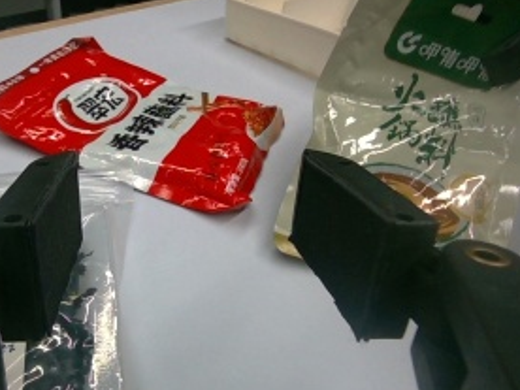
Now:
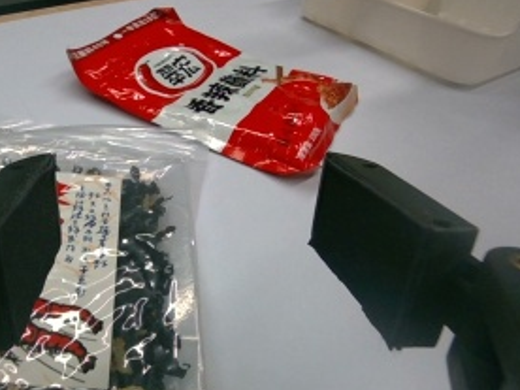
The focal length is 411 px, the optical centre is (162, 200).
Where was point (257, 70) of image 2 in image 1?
[182, 98]
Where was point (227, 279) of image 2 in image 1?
[156, 340]
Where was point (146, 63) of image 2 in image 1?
[65, 97]
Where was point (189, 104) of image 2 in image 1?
[111, 141]
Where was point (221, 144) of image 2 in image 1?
[147, 182]
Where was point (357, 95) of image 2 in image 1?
[282, 118]
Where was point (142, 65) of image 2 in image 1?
[61, 100]
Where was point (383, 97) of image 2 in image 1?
[308, 117]
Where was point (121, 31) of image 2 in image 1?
[38, 64]
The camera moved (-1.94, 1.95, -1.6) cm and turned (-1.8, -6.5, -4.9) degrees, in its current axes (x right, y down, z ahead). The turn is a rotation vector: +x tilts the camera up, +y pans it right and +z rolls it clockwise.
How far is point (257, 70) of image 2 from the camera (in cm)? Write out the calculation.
In image 1: (182, 98)
Lens distortion: small
Corrected for the turn = (182, 98) rotated by (1.8, 6.5, 4.9) degrees = (239, 87)
Shift in x = 239 - 257 = -18 px
Pixels from centre = 239 - 162 = 77 px
Depth = (focal length * move right - pixels from centre * move ahead) / shift = (411 * (-1.94) - 77 * (-1.6)) / (-18) = (-797.34 - (-123.2)) / (-18) = -674.14 / (-18) = 37.5 cm
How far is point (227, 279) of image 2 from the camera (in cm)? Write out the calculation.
In image 1: (156, 340)
Lens distortion: small
Corrected for the turn = (156, 340) rotated by (1.8, 6.5, 4.9) degrees = (191, 327)
Shift in y = 327 - 279 = 48 px
Pixels from centre = 327 - 200 = 127 px
Depth = (focal length * move down - pixels from centre * move ahead) / shift = (411 * 1.95 - 127 * (-1.6)) / 48 = (801.45 - (-203.2)) / 48 = 1004.65 / 48 = 20.9 cm
